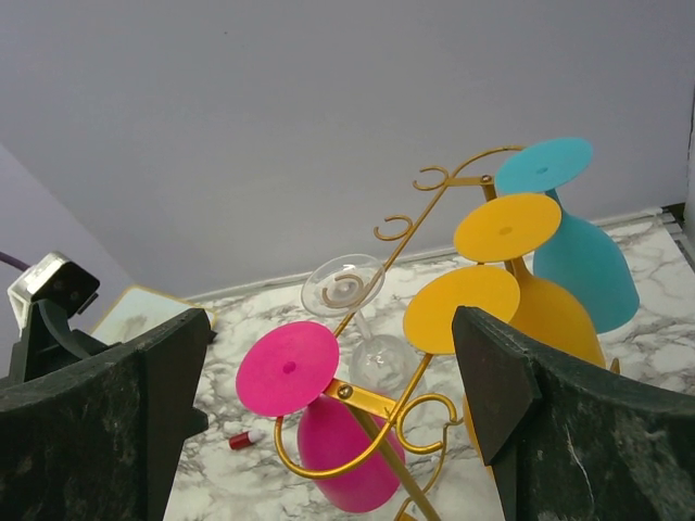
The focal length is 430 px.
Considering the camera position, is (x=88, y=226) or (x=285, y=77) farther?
(x=88, y=226)

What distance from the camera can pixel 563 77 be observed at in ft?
2.051

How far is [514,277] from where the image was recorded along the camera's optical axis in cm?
26.5

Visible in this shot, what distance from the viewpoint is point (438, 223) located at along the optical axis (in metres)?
0.830

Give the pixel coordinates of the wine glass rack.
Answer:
[375,404]

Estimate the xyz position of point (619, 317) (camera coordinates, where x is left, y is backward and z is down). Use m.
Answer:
(-0.237, -0.372, 0.048)

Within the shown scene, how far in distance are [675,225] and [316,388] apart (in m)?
0.716

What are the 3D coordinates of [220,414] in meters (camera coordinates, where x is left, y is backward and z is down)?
(0.225, -0.743, 0.265)

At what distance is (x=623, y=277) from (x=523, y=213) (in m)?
0.142

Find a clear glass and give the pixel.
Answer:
(345, 288)

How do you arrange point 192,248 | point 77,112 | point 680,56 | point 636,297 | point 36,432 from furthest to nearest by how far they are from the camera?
1. point 192,248
2. point 77,112
3. point 680,56
4. point 636,297
5. point 36,432

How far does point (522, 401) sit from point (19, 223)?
3.456 ft

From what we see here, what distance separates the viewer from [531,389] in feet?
0.290

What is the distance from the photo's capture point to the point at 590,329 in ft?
1.025

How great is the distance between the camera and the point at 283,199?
0.852 metres

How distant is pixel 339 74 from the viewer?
2.207ft

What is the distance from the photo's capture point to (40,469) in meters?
0.066

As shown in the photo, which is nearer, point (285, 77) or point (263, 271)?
point (285, 77)

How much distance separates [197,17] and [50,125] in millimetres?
399
